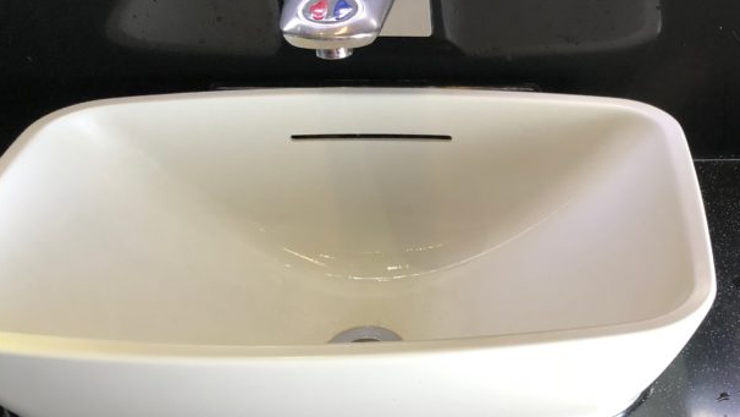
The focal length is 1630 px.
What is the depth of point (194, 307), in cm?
105.6
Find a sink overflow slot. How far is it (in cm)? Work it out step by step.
Location: (370, 137)
Edge pixels: (292, 137), (451, 137)
Size in pixels = 451 - 292 = 159 px
Physical size ~ 10.8 cm
Depth = focal length * physical size / size in pixels = 1630 * 10.8 / 159 = 110.7 cm
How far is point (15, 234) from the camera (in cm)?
100.1
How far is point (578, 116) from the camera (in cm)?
109.6
